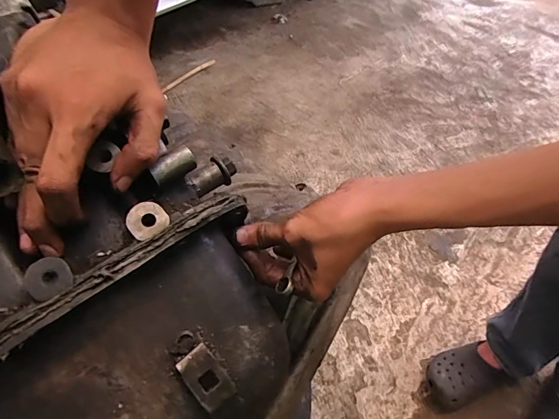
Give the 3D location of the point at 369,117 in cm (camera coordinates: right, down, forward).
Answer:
(36.6, -37.3, 153.8)

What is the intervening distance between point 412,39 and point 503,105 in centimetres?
64.5

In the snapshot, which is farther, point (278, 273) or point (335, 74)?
point (335, 74)

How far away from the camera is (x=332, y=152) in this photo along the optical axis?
1.402 metres

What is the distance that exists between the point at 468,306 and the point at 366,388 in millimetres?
345

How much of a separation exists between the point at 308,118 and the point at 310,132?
3.63 inches

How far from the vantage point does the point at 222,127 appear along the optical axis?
1542mm

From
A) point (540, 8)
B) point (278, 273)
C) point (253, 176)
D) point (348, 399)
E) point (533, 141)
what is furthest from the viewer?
point (540, 8)

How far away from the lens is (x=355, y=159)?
1375 mm

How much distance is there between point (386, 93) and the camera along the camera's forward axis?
1624mm

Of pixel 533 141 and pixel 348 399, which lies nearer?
pixel 348 399

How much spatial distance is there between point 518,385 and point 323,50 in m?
1.615

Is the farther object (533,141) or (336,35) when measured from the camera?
(336,35)

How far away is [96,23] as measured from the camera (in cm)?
23.5

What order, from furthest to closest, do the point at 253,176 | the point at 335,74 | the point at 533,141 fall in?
1. the point at 335,74
2. the point at 533,141
3. the point at 253,176

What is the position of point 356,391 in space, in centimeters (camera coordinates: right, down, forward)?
(17.4, 41.1, 85.8)

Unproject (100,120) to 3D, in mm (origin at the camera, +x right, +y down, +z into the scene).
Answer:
(-101, -50, 215)

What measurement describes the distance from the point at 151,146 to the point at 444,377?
0.793 m

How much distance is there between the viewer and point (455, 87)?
1.620m

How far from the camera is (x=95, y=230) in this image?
0.238 meters

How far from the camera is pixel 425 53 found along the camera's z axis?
1.858 metres

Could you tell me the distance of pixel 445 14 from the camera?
6.966 ft

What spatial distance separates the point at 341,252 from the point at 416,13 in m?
2.287
